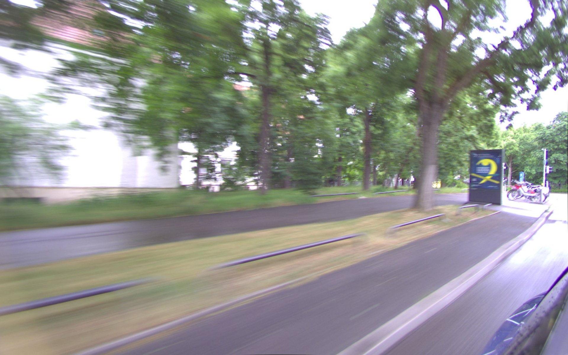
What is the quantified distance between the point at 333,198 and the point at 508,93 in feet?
27.2

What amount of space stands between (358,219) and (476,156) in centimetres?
1059

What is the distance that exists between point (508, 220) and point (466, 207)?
1.70 meters

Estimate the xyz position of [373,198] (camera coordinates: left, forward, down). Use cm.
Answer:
(-430, 1352, 109)

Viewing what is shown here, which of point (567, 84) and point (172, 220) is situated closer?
point (172, 220)

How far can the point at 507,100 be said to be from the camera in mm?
12729

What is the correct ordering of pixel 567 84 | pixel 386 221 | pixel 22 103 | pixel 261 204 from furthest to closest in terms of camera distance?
pixel 22 103, pixel 567 84, pixel 261 204, pixel 386 221

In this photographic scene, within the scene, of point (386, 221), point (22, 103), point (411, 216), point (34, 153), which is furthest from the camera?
point (22, 103)

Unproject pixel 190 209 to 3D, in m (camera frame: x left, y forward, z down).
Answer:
(2.65, 8.66, 1.01)

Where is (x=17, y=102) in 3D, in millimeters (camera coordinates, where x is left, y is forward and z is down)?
(12392, 13881, -3273)

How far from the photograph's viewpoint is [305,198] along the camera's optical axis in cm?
1190

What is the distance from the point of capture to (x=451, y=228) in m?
7.31

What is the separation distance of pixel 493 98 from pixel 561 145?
58515 mm

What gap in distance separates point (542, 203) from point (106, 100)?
19281 mm

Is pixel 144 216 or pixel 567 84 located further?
pixel 567 84

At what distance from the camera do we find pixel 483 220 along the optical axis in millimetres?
8682

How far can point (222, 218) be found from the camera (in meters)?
7.75

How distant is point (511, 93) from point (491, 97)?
735mm

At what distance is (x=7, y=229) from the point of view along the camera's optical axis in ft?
19.7

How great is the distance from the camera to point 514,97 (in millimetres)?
13992

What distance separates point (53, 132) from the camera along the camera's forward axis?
46.1 feet

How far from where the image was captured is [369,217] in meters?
7.99
